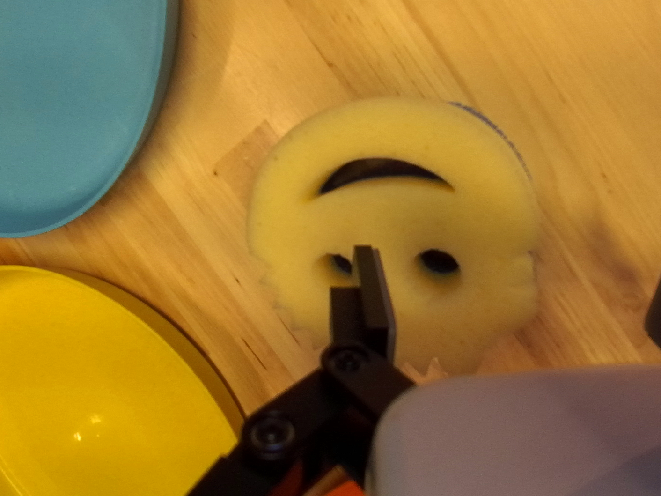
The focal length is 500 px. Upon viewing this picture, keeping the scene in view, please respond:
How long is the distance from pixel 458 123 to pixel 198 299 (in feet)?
0.526

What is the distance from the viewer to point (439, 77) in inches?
7.24

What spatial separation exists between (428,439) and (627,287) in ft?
0.501

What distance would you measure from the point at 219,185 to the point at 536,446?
190 mm

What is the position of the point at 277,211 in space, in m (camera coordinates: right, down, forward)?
(-0.020, -0.013, 0.185)

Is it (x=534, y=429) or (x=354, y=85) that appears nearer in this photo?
(x=534, y=429)

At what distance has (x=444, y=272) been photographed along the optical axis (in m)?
0.186

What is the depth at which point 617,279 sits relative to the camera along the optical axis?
7.35 inches

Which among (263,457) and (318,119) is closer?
(263,457)

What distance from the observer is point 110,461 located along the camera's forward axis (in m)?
0.316

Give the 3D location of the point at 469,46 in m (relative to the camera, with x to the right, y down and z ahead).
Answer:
(0.048, -0.070, 0.178)

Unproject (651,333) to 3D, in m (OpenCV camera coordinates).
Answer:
(0.096, 0.026, 0.153)

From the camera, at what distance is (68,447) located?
32.6cm

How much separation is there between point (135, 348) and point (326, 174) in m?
0.171

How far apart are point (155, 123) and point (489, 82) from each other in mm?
148

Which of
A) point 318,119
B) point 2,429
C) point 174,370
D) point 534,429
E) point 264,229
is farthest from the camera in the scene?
point 2,429

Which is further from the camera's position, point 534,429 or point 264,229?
point 264,229

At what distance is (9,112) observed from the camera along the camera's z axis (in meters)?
0.253

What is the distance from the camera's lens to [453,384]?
0.078 m

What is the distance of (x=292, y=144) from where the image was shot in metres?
0.173

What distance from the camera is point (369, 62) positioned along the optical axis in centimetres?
19.0

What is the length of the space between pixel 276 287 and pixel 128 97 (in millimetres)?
115

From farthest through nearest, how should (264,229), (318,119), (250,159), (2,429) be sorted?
1. (2,429)
2. (250,159)
3. (264,229)
4. (318,119)
